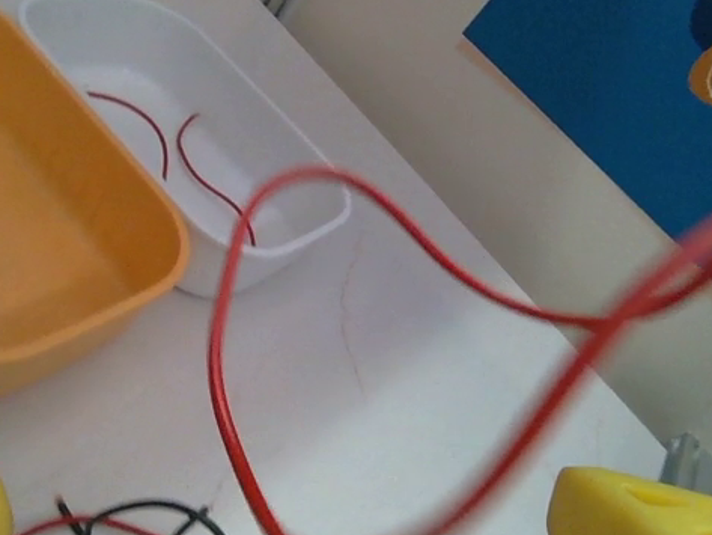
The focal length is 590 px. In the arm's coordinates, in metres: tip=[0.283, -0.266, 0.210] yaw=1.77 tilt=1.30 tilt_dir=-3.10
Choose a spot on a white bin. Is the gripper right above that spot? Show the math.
White bin: at (240, 85)
Where the gripper would land: below the image
Error right in the image ≈ 0.036 m
Error up in the image ≈ 0.402 m
Image right, in the arm's axes = (cos(yaw), sin(yaw)) = (cos(1.77), sin(1.77)) = (-0.198, 0.980)
Image up, in the arm's axes = (-sin(yaw), cos(yaw)) = (-0.980, -0.198)
Move = error right · image right + error up · image up = 0.036 · (-0.198, 0.980) + 0.402 · (-0.980, -0.198) = (-0.401, -0.044) m
New position = tip + move = (0.283, -0.266) + (-0.401, -0.044) = (-0.118, -0.310) m
Length of the move = √((-0.401)² + (-0.044)²) = 0.403 m
Lined up (within 0.02 m)? 0.403 ≥ 0.02, so no
